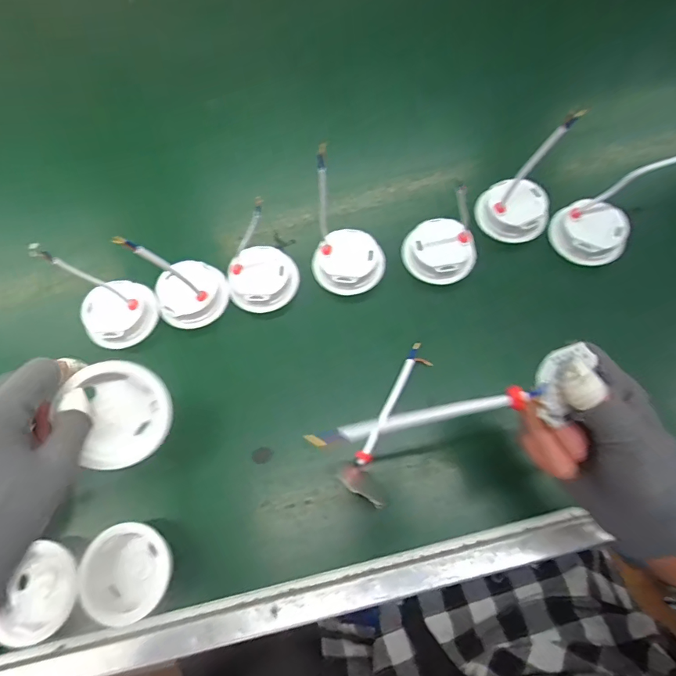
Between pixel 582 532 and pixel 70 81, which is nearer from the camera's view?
pixel 582 532

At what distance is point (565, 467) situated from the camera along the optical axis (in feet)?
0.897

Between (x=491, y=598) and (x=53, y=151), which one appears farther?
(x=53, y=151)

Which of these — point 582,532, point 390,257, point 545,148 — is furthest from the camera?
point 390,257

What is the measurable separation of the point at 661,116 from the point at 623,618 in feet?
2.208

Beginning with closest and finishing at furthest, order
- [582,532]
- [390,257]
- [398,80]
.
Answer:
1. [582,532]
2. [390,257]
3. [398,80]

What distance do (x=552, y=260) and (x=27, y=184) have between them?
658mm

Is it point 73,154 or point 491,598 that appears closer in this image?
point 491,598

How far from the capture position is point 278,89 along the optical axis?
585mm

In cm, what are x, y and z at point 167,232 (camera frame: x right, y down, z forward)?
(-23.4, -14.5, 60.8)

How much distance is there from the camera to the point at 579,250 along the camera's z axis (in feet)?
1.512

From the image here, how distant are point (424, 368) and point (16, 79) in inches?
24.98

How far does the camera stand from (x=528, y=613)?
45.9 cm

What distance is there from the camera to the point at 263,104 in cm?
58.1

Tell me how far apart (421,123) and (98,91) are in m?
0.433

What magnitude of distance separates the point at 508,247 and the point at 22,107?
636mm

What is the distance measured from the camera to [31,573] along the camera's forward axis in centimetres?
38.0

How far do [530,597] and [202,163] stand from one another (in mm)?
653

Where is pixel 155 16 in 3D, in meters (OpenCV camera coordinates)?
(-0.250, -0.440, 0.605)

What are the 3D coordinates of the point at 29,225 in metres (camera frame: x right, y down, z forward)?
(-0.401, -0.146, 0.574)

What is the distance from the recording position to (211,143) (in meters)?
0.593

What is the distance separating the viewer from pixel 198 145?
596 millimetres

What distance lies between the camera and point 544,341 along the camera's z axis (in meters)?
0.477
